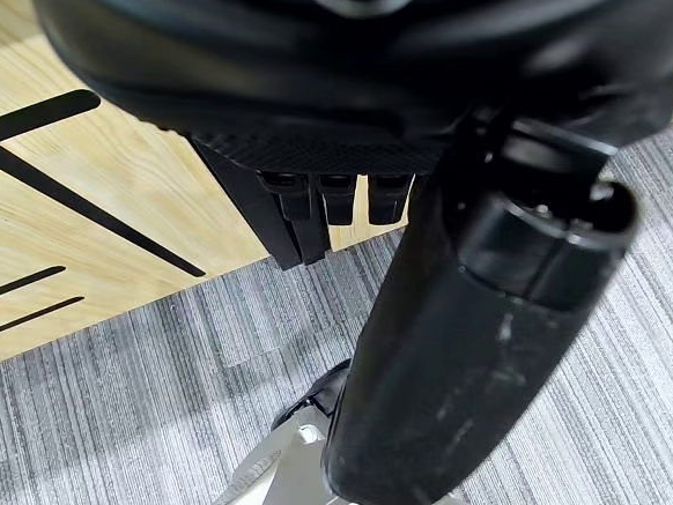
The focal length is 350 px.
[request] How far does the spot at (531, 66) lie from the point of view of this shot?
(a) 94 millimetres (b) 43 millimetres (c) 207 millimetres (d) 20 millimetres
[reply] (b)
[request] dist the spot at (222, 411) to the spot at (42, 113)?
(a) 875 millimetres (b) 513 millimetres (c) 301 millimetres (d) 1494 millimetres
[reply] (b)
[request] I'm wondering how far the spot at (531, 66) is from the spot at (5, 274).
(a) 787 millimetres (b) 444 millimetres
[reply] (b)
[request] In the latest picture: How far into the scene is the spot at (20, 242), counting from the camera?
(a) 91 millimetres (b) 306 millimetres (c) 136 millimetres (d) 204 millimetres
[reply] (b)
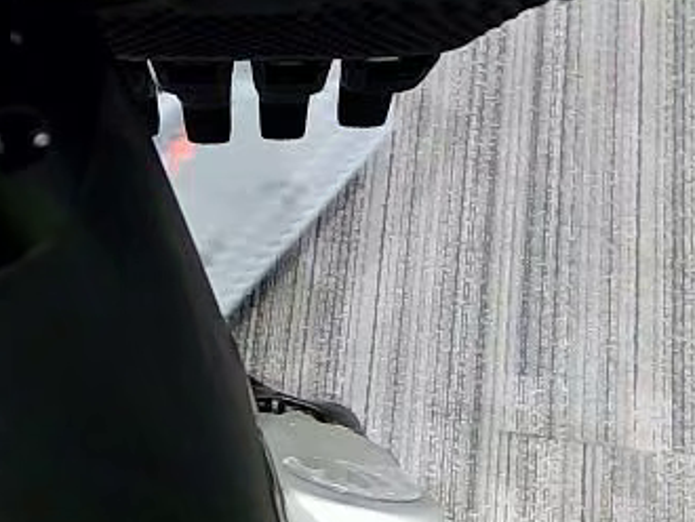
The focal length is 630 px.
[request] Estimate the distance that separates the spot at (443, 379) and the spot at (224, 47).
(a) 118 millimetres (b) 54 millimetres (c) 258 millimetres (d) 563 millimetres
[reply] (d)
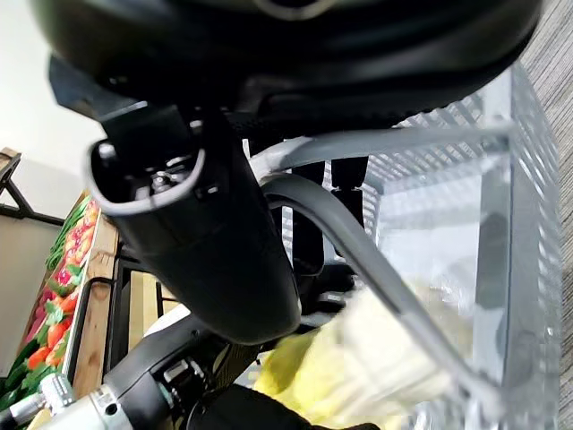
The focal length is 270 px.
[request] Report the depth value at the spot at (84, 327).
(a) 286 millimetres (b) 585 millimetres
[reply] (b)
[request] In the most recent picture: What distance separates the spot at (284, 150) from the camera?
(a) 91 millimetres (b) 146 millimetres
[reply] (a)
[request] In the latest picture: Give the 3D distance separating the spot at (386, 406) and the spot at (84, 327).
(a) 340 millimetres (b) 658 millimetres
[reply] (b)
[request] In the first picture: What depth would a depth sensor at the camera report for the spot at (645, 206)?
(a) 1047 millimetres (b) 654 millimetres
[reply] (b)
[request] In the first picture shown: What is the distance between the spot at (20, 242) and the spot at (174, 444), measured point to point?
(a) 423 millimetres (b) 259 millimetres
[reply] (a)
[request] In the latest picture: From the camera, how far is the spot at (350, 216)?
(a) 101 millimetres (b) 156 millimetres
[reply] (a)
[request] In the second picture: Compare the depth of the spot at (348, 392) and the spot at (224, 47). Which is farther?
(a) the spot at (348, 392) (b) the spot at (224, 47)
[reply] (a)
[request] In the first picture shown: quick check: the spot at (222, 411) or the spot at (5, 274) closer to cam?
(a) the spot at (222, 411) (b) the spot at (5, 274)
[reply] (b)
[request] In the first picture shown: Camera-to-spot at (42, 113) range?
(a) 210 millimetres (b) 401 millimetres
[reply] (a)
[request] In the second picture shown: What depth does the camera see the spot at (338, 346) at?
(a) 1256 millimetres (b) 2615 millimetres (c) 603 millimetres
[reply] (c)
